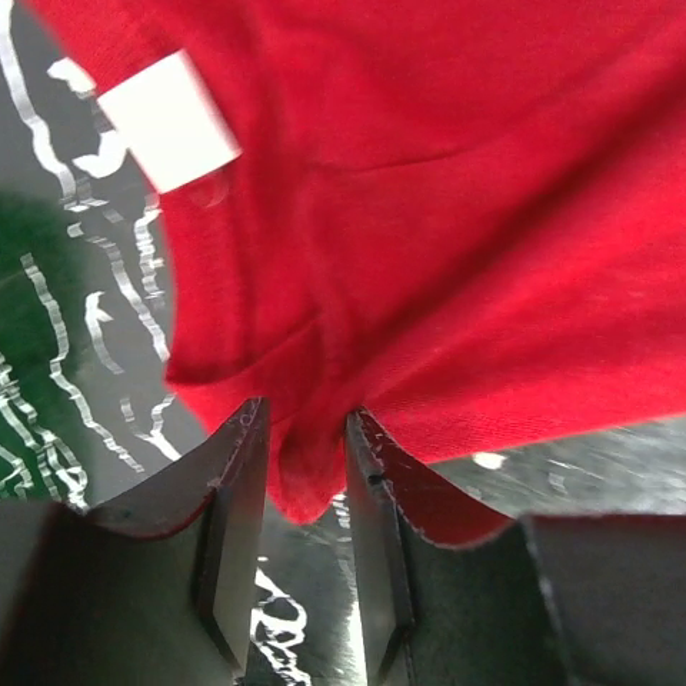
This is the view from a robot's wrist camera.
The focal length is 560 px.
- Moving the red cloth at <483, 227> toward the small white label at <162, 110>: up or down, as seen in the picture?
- up
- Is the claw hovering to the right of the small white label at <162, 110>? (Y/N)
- Y
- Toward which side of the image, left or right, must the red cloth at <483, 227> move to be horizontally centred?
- left
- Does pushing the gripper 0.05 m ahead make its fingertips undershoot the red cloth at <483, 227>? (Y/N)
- N
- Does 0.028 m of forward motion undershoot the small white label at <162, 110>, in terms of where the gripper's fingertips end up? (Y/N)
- Y
